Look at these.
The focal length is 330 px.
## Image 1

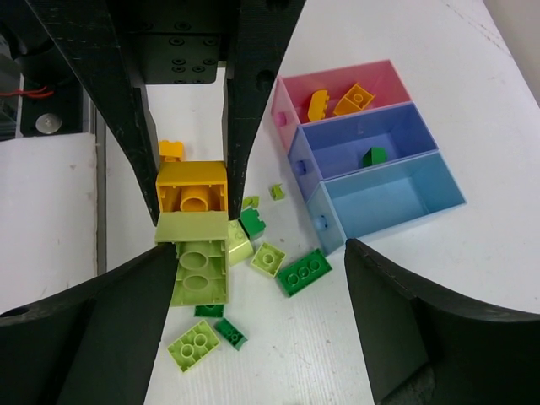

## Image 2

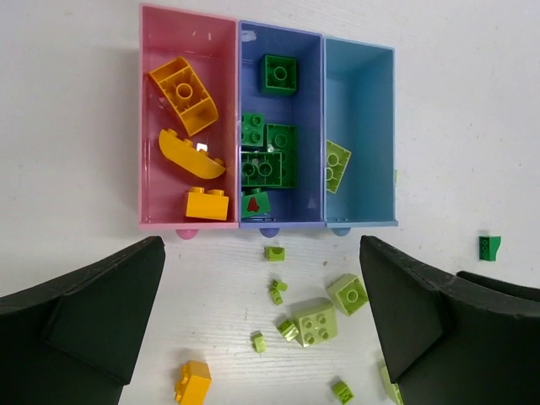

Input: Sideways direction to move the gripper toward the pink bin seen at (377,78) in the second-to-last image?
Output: right
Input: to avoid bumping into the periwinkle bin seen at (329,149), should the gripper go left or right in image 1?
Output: left
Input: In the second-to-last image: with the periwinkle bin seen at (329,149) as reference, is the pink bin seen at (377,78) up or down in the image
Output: up
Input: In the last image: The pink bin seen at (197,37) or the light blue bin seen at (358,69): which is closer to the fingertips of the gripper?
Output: pink bin
